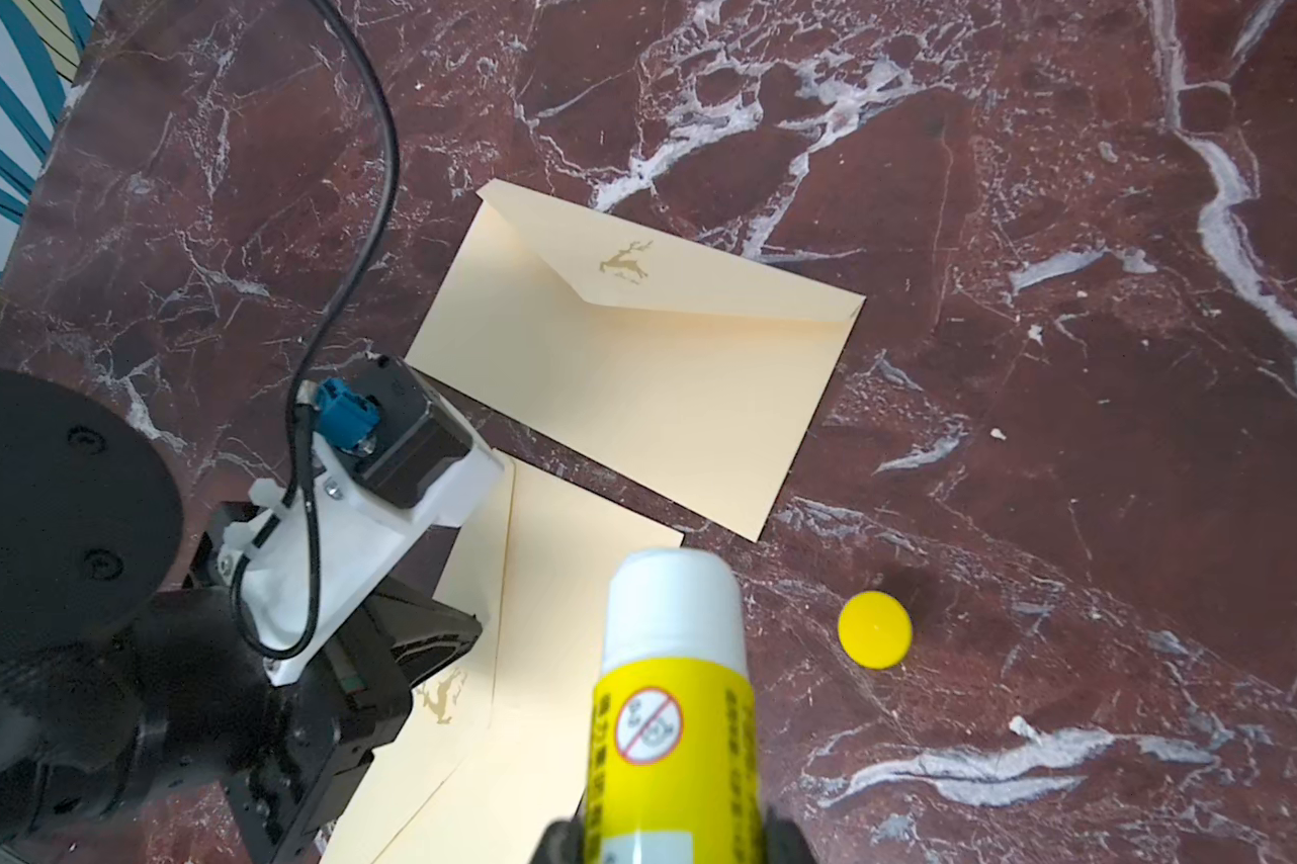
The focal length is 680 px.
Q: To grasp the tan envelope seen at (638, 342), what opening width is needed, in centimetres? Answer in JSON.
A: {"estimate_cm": 10.7}
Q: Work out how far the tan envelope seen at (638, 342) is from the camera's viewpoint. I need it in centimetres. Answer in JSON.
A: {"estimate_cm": 33.1}
